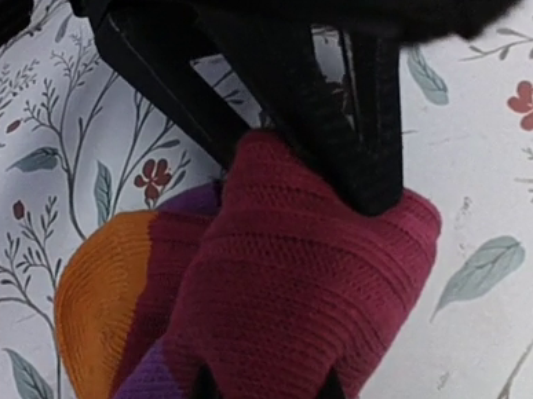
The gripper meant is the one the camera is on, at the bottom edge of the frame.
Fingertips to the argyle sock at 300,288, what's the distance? around 1.1 in
